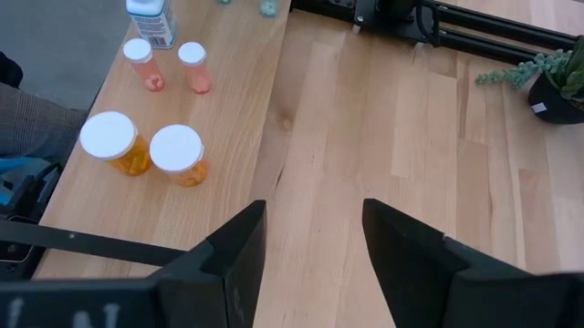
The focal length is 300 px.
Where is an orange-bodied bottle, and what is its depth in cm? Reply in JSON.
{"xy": [137, 46], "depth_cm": 29.8}
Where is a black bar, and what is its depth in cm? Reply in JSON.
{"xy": [47, 237], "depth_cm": 16.5}
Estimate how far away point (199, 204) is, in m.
0.313
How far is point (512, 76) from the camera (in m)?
0.467
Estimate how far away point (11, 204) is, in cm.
28.9
